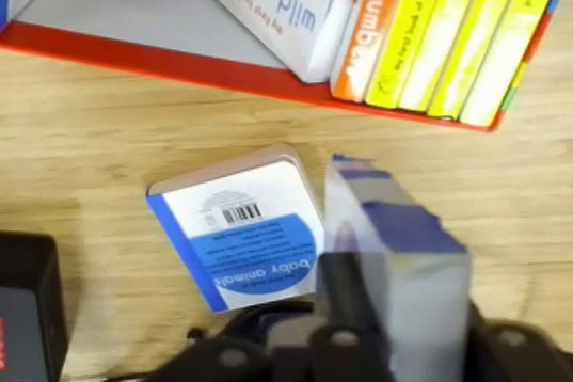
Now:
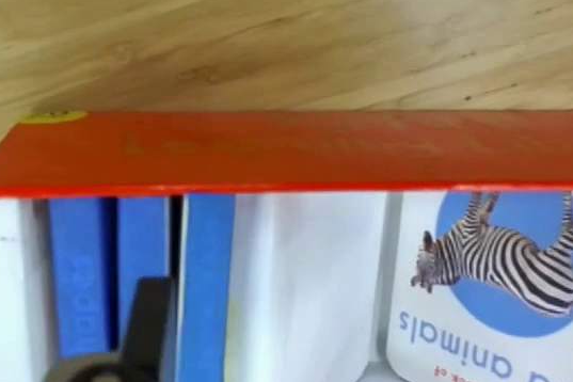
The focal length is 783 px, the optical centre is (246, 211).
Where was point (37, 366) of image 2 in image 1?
out of view
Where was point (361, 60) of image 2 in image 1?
out of view
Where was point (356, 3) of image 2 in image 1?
out of view
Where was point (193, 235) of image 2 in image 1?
out of view
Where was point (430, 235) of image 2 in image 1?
out of view
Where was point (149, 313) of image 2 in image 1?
on the gripper
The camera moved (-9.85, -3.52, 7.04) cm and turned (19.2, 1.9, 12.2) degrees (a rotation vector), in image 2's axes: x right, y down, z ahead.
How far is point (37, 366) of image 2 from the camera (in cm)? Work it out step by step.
In image 1: out of view, so can't triangulate
Estimated depth ≈ 21.0 cm
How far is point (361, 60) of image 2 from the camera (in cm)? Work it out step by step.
In image 1: out of view, so can't triangulate
Estimated depth ≈ 28.0 cm
